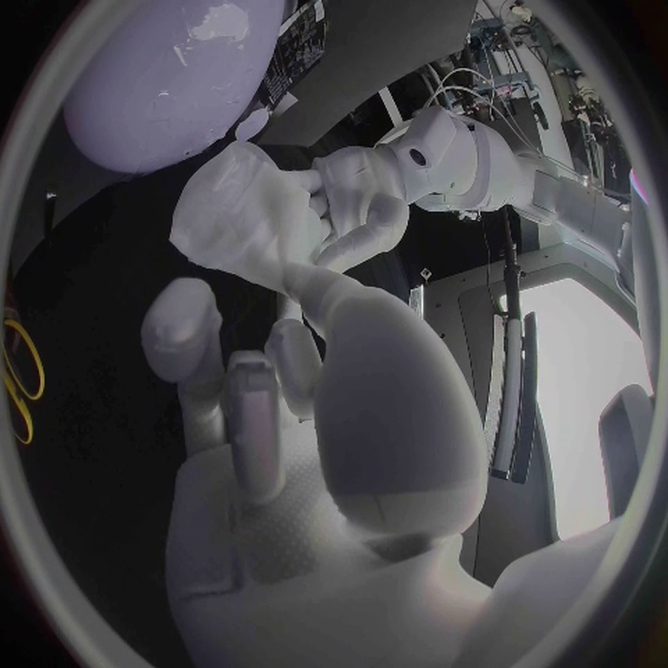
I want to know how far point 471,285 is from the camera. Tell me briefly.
Point 471,285 is at a depth of 2.005m.
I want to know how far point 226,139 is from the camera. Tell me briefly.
Point 226,139 is at a depth of 0.268m.
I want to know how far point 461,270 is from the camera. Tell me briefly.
Point 461,270 is at a depth of 2.291m.
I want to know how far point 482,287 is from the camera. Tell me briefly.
Point 482,287 is at a depth of 1.891m.
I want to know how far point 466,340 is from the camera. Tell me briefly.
Point 466,340 is at a depth of 1.590m.
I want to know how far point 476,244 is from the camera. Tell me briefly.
Point 476,244 is at a depth of 2.047m.
